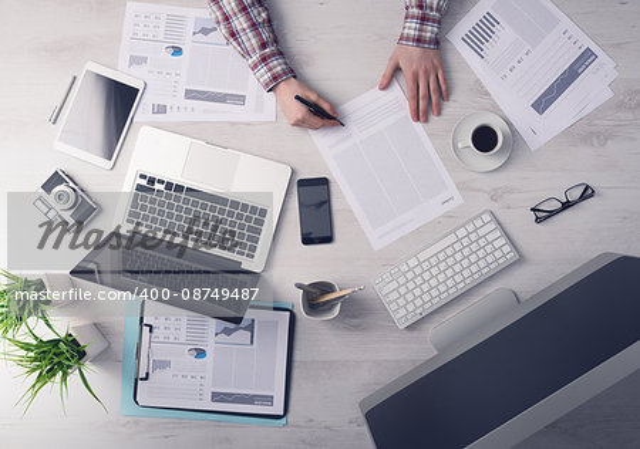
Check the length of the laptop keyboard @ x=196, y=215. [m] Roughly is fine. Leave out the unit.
0.3
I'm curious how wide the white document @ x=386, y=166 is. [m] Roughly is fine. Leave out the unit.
0.2
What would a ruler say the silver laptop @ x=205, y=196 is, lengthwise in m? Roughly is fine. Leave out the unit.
0.3
